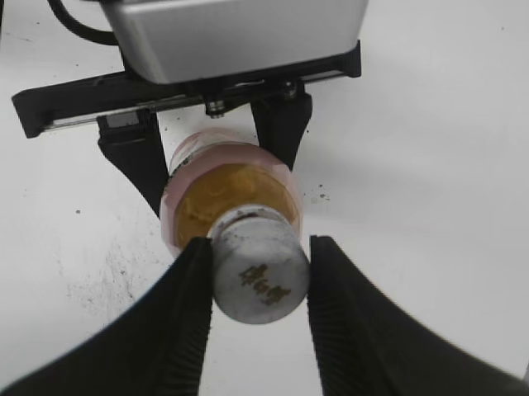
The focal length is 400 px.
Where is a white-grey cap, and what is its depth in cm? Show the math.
Position in the image: (261, 267)
Opposite edges: (257, 205), (264, 323)
Size in the image = sqrt((264 - 257)**2 + (323 - 205)**2) = 118 px
Real size ~ 3.3 cm
Distance from the camera = focal length * real size / size in the image = 400 * 3.3 / 118 = 11.2 cm
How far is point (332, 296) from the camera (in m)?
0.088
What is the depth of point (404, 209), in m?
0.373
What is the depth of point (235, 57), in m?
0.108
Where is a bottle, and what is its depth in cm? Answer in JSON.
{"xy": [230, 193], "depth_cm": 14.6}
